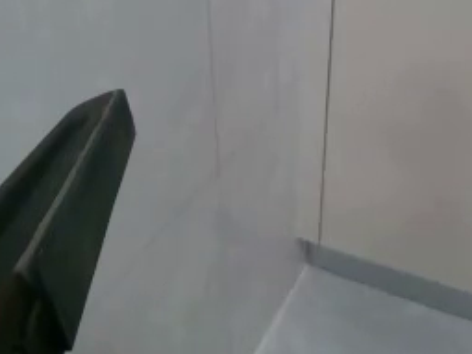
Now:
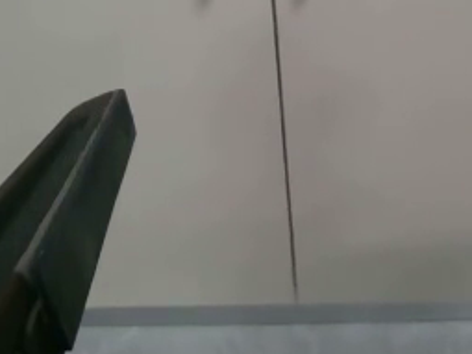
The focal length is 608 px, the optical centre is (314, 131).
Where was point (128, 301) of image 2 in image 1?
[450, 279]
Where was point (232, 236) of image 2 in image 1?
out of view
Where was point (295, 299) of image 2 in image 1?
out of view
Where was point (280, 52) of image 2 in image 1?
out of view
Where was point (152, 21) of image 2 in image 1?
out of view
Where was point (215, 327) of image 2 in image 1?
out of view
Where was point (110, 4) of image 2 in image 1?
out of view
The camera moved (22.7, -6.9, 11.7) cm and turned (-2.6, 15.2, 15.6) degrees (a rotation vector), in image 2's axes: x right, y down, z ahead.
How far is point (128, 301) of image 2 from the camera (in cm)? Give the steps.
Same point in image 1: (450, 279)
Lens distortion: small
With the camera's turn undone = (450, 279) rotated by (2.6, -15.2, -15.6) degrees = (317, 227)
Shift in x = 317 − 128 = 189 px
Pixels from centre = 317 − 314 = 3 px
Depth = (focal length × move right − pixels from centre × move ahead) / shift = (608 × 22.7 − 3 × 11.7) / 189 = (13801.6 − 35.1) / 189 = 13766.5 / 189 = 72.8 cm
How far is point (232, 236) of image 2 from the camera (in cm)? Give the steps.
Same point in image 1: out of view, so can't triangulate
Estimated depth ≈ 66.4 cm
